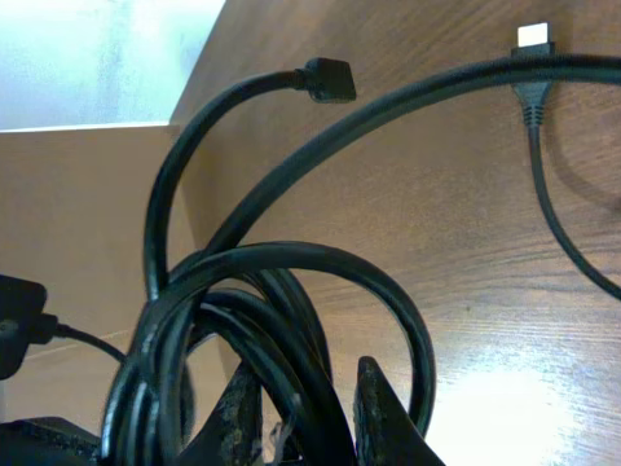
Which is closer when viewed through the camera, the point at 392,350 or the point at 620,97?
the point at 620,97

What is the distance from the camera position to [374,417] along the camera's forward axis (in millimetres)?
66

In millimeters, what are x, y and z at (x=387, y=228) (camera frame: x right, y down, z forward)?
(67, -4, 363)

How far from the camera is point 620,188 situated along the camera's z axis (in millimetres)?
204

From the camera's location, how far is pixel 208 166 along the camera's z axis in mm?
749

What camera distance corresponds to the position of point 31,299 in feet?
0.63

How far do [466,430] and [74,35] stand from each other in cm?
65.5

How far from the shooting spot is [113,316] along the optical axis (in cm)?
80.7

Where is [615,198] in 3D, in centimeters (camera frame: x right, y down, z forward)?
(15.4, -1.7, 20.6)

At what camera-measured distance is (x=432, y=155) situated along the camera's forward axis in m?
0.30

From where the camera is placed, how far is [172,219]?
91.1cm

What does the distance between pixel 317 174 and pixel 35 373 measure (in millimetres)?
638

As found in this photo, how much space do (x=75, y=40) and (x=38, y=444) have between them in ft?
1.92

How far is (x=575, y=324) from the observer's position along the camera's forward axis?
9.26 inches

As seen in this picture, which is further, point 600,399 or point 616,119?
point 600,399

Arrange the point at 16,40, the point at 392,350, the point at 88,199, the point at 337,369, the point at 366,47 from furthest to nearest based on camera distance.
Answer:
the point at 88,199
the point at 16,40
the point at 337,369
the point at 392,350
the point at 366,47

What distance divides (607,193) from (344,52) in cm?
24.4
